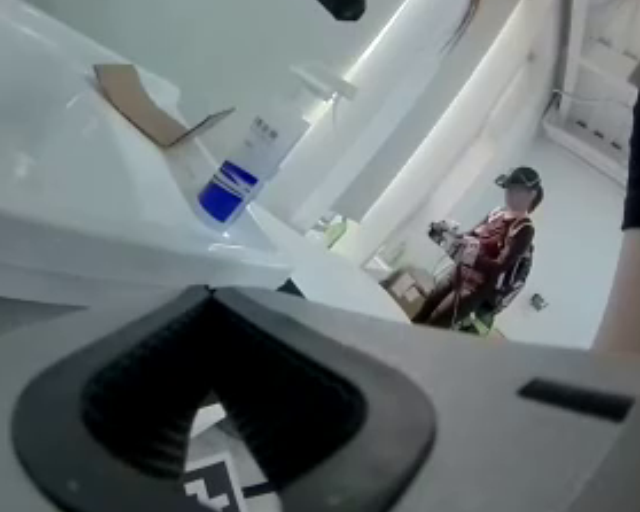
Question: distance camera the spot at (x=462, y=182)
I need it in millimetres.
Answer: 3163

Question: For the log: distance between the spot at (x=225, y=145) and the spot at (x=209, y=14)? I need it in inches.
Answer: 20.3

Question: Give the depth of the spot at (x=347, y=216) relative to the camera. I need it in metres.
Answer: 2.336

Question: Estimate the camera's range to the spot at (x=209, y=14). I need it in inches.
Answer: 29.6

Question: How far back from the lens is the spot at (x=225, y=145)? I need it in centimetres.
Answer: 119.9

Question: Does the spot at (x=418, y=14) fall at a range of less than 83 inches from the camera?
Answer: Yes

